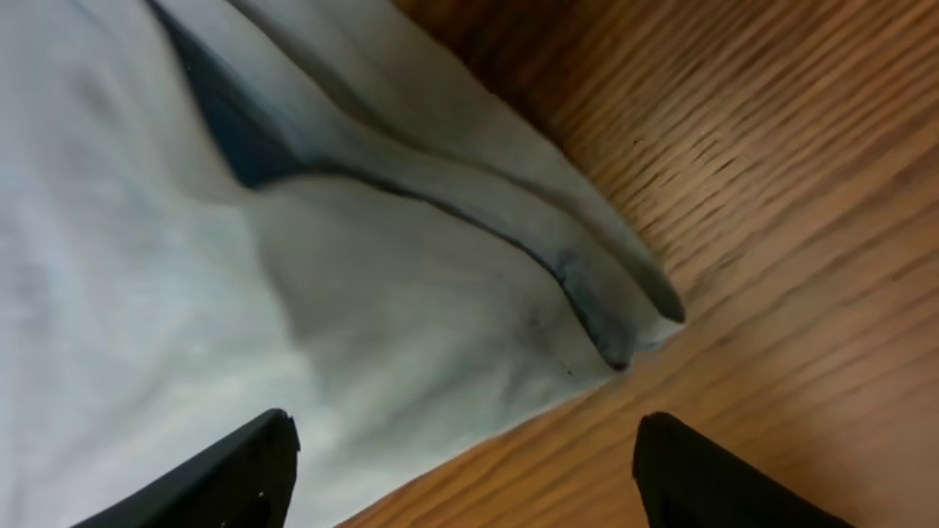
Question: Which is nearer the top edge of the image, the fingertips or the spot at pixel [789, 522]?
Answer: The fingertips.

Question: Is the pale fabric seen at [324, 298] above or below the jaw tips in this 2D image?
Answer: Above.

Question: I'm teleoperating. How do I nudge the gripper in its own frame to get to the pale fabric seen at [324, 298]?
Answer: Left: 3.4 centimeters, up: 1.5 centimeters and forward: 2.9 centimeters.

